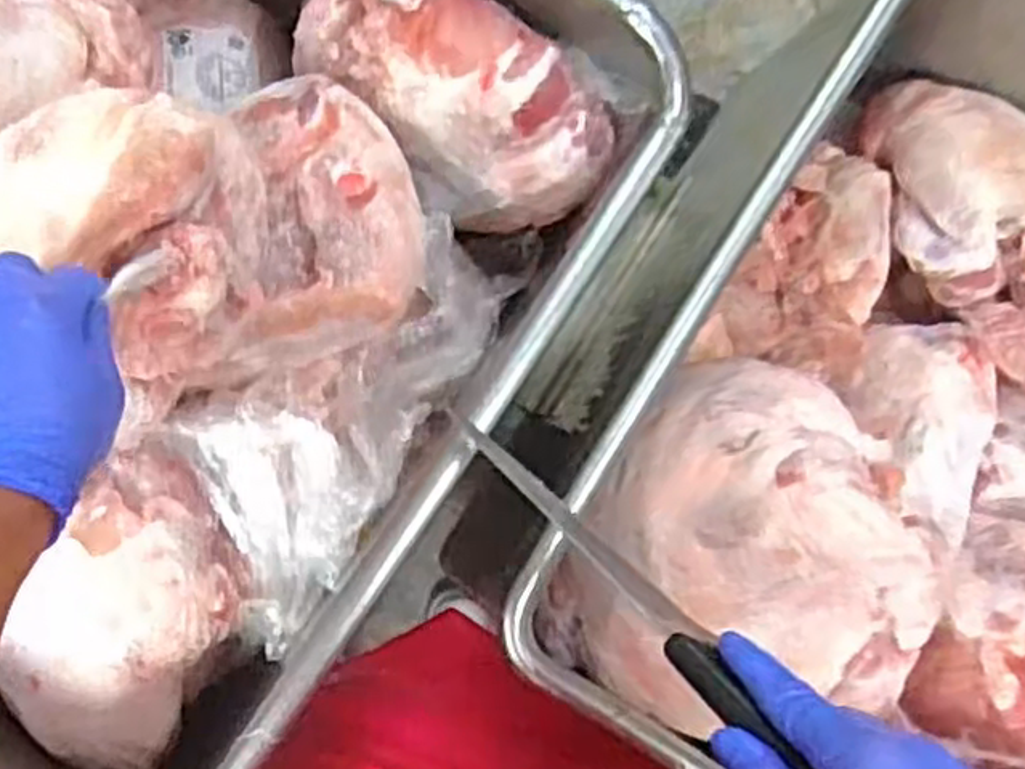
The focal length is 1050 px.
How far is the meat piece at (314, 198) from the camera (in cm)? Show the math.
Edge pixels: (310, 75), (312, 355)
True size ≈ 18.7 cm
Size in pixels = √((312 - 310)² + (355 - 75)²) = 280 px
Depth = focal length × true size / size in pixels = 1050 × 18.7 / 280 = 70.1 cm
